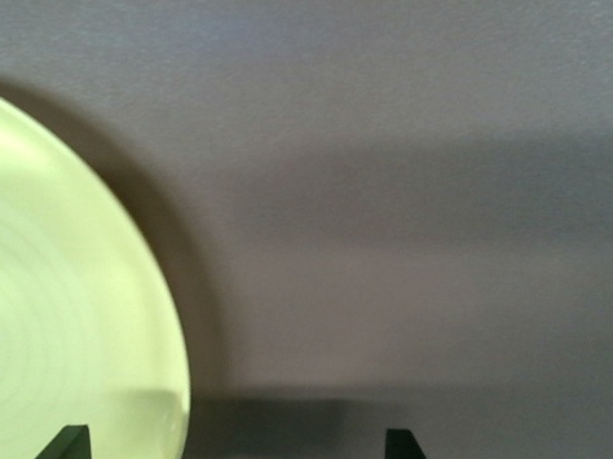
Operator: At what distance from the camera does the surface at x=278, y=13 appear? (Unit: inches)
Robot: Around 5.4in.
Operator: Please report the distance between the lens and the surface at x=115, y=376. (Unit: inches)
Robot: It's 6.3in away.
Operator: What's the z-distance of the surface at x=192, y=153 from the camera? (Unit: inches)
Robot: Approximately 5.8in.
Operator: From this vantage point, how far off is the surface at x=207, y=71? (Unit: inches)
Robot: It's 5.6in away.
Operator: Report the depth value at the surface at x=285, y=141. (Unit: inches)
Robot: 5.7in, roughly.
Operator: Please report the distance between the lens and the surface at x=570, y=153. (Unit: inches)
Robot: Roughly 5.6in from the viewpoint.
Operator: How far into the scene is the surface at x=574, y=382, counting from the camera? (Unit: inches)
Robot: 6.2in or so.
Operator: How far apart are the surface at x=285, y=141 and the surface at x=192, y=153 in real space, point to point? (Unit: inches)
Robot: Just about 1.1in.
